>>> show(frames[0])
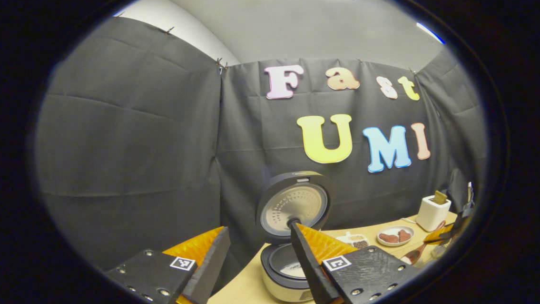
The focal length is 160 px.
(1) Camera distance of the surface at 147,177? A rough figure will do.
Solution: I'd say 49 centimeters.
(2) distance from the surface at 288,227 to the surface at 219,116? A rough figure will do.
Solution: The distance is about 94 centimeters.
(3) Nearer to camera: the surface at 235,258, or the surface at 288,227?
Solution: The nearer one is the surface at 288,227.
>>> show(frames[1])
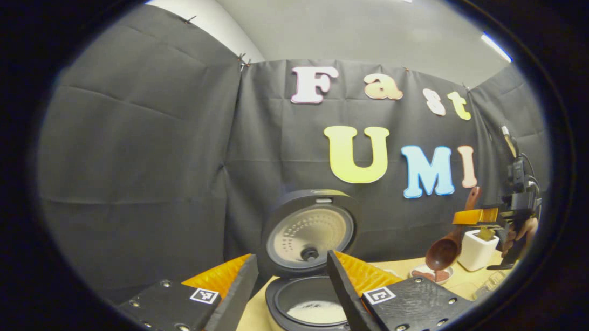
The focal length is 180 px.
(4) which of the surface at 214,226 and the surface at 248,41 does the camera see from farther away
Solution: The surface at 248,41, I'd say.
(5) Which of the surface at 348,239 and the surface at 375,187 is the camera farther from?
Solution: That's the surface at 375,187.
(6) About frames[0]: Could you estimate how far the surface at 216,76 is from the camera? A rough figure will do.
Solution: Depth: 106 centimeters.
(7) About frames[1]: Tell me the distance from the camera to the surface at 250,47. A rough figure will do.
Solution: Maybe 214 centimeters.
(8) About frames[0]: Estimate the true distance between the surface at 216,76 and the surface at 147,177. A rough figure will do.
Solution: About 102 centimeters.
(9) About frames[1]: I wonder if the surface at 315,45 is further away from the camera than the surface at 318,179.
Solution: Yes.
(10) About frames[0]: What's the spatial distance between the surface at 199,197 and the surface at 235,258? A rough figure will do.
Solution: The distance is about 67 centimeters.
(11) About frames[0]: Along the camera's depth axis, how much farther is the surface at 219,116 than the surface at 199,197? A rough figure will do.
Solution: by 28 centimeters
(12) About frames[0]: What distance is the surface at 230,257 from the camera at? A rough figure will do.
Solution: About 84 centimeters from the camera.
